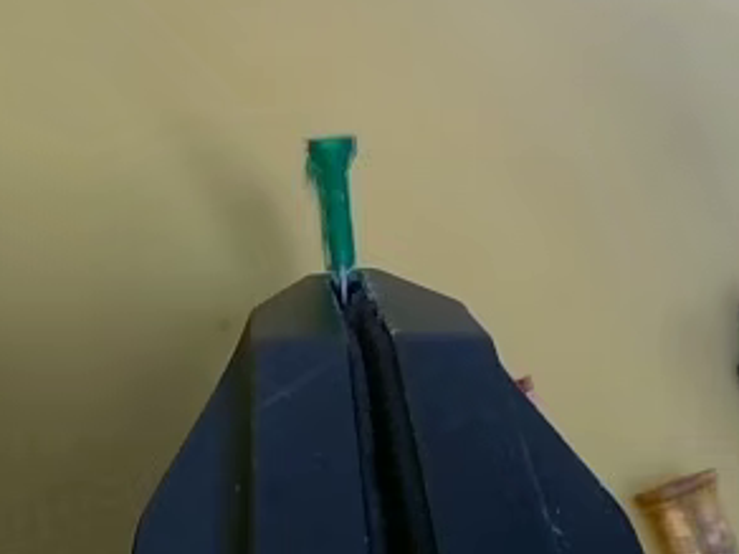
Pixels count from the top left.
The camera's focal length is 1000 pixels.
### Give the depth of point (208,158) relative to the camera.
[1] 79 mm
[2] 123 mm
2

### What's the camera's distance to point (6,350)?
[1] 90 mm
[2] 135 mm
1

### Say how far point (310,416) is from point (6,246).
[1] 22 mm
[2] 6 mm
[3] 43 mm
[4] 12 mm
3

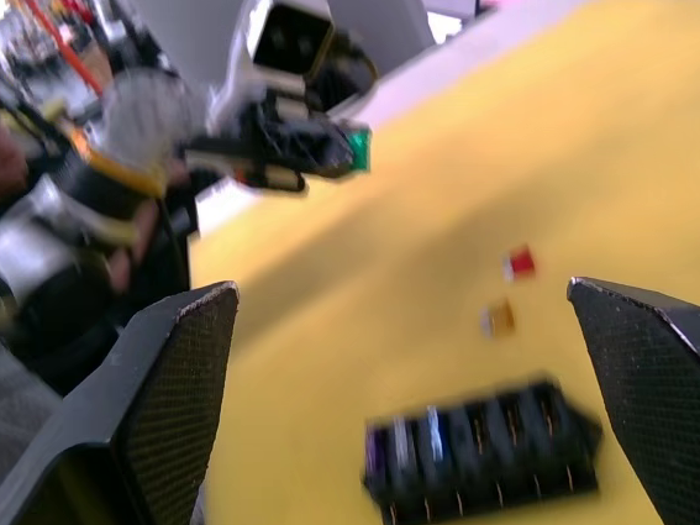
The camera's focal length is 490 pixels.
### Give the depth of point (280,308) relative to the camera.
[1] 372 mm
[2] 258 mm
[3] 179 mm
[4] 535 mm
1

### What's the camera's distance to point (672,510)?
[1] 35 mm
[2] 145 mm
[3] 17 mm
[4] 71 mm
4

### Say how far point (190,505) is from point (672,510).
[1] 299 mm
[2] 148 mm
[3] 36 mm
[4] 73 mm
4

